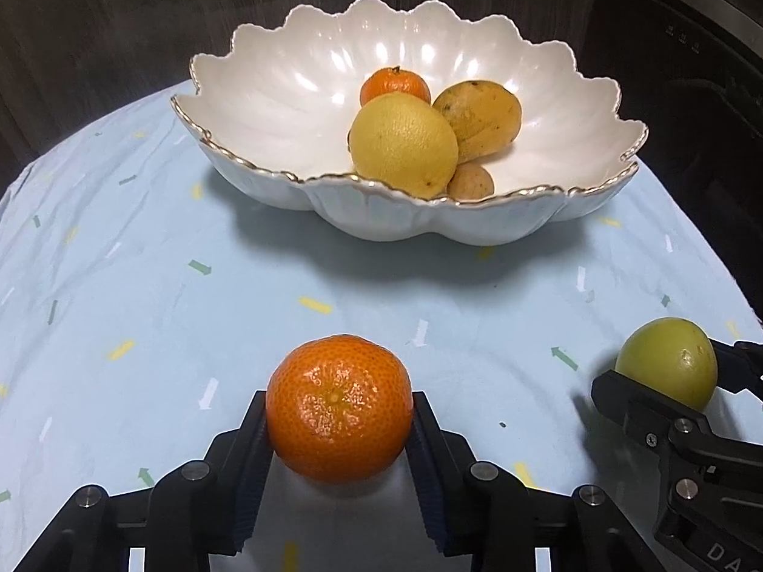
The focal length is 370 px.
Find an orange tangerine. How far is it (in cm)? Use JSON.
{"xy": [338, 406], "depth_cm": 9.4}
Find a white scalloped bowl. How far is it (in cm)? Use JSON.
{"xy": [284, 46], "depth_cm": 24.2}
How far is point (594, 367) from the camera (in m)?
0.143
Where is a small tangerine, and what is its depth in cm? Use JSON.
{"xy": [395, 84], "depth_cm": 20.4}
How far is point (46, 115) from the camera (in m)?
0.355
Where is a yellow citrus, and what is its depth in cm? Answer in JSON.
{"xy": [402, 145], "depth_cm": 15.6}
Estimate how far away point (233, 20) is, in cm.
37.0
